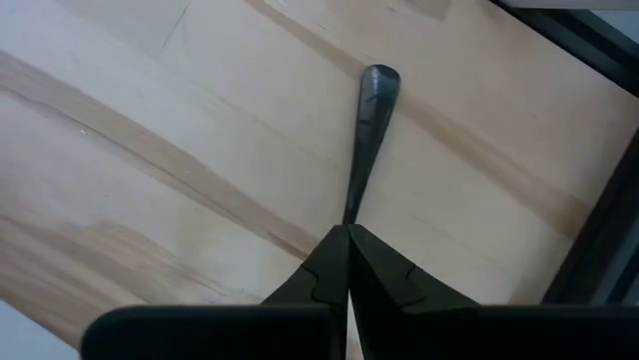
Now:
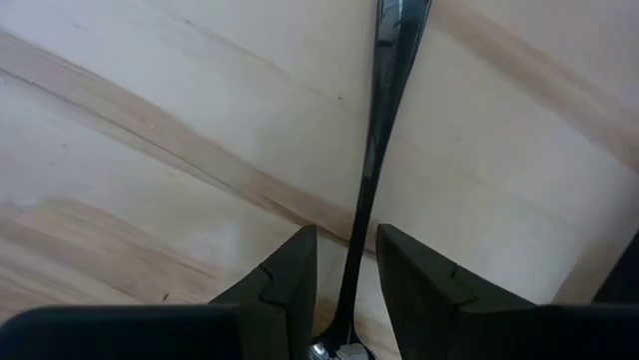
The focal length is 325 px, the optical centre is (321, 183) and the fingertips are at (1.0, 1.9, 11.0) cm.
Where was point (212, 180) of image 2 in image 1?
[226, 213]
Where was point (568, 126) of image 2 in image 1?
[501, 191]
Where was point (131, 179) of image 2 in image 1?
[164, 209]
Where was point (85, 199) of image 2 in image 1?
[127, 223]
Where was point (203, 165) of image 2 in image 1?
[220, 202]
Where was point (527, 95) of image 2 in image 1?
[471, 168]
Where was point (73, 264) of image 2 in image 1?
[110, 276]
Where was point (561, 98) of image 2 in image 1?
[496, 171]
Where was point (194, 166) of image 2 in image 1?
[213, 202]
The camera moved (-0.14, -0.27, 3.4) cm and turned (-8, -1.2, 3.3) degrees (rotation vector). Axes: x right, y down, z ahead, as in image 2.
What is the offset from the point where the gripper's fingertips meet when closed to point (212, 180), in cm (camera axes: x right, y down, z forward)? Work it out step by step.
Match in image 1: (226, 213)
Lens distortion: small
Corrected for the turn = (226, 213) rotated by (8, 1.2, -3.3) degrees = (234, 173)
Disparity in x = 234 - 212 = 22 px
Pixels from centre = 234 - 321 = -87 px
Depth = (focal length * move right - pixels from centre * move ahead) / disparity = (325 * (-0.14) - (-87) * 3.4) / 22 = (-45.5 - (-295.8)) / 22 = 250.3 / 22 = 11.4 cm
Right of the camera = (x - centre x) * depth / focal length = (212 - 321) * 11.4 / 325 = -3.8 cm
Down from the camera = (y - centre y) * depth / focal length = (180 - 183) * 11.4 / 325 = -0.1 cm
From the fingertips = (right, down, depth) - fingertips = (-3.8, -0.1, 11.4) - (1.0, 1.9, 11.0) = (-4.8, -2.0, 0.4) cm
Is that point where the fingertips would close? maybe
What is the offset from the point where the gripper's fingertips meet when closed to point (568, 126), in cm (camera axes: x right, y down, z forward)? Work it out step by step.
Match in image 1: (501, 191)
Lens distortion: small
Corrected for the turn = (501, 191) rotated by (8, 1.2, -3.3) degrees = (510, 134)
Disparity in x = 510 - 568 = -58 px
Pixels from centre = 510 - 321 = 189 px
Depth = (focal length * move right - pixels from centre * move ahead) / disparity = (325 * (-0.14) - 189 * 3.4) / (-58) = (-45.5 - 642.6) / (-58) = -688.1 / (-58) = 11.9 cm
Right of the camera: about 9.2 cm
Down from the camera: about -2.1 cm
From the fingertips = (right, down, depth) - fingertips = (9.2, -2.1, 11.9) - (1.0, 1.9, 11.0) = (8.2, -4.0, 0.9) cm
Is that point where the fingertips would close? no
